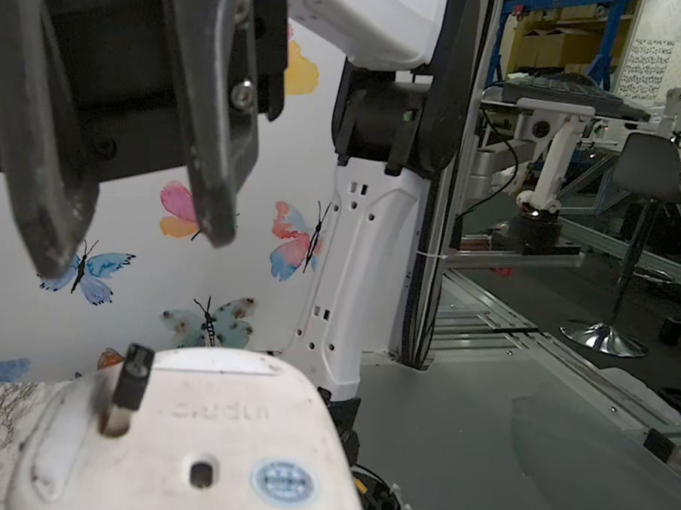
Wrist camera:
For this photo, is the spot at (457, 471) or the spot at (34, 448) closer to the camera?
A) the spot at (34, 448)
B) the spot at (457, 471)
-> A) the spot at (34, 448)
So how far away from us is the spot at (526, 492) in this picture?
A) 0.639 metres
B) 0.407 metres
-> A) 0.639 metres
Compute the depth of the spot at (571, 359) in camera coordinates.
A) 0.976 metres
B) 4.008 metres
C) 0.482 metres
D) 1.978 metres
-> A) 0.976 metres
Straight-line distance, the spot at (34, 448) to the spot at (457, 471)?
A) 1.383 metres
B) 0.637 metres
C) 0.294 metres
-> B) 0.637 metres
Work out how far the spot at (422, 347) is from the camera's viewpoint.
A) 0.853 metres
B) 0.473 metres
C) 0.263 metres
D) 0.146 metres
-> A) 0.853 metres
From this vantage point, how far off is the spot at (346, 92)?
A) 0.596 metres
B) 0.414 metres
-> B) 0.414 metres
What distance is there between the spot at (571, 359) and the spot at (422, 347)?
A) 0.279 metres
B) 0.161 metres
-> A) 0.279 metres
